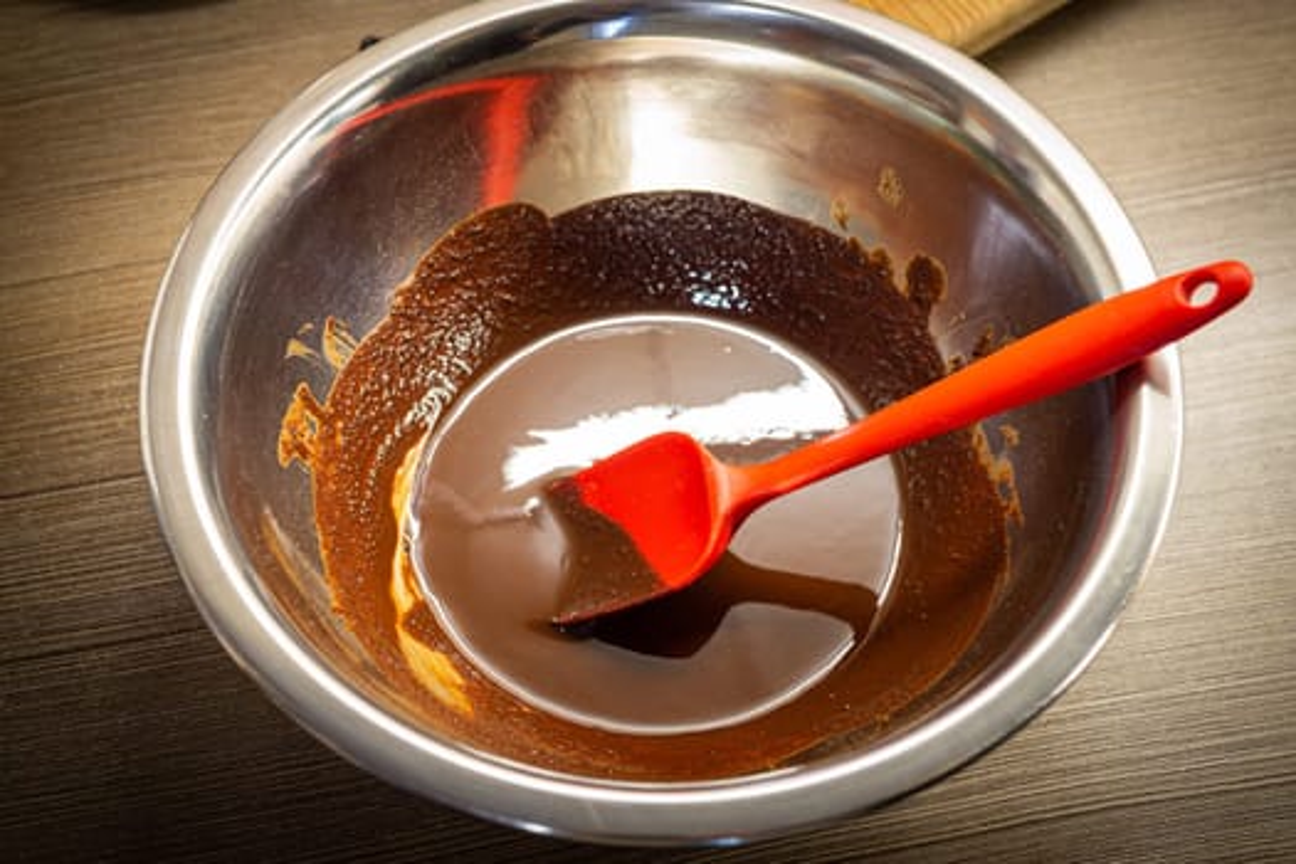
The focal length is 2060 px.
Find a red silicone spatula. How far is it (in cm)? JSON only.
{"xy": [719, 494], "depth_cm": 70.2}
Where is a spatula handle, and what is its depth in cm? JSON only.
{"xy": [1015, 376], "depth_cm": 64.7}
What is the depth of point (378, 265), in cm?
74.7
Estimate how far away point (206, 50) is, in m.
0.894
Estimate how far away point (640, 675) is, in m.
0.711
